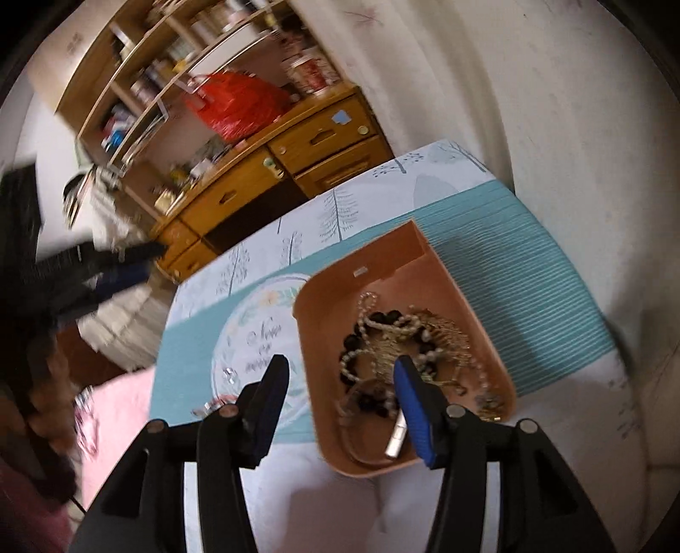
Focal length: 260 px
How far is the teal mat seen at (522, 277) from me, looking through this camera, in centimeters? It's roughly 18.5cm from the lens.
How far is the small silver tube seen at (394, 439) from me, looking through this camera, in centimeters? It's roughly 14.5cm from the lens.
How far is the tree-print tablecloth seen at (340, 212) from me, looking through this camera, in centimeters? It's roughly 36.1cm from the lens.
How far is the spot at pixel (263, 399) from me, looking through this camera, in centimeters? It's roughly 7.9cm from the lens.
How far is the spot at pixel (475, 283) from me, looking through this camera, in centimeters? It's roughly 20.6cm from the lens.
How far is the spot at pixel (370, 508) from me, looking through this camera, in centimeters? It's roughly 14.7cm from the lens.
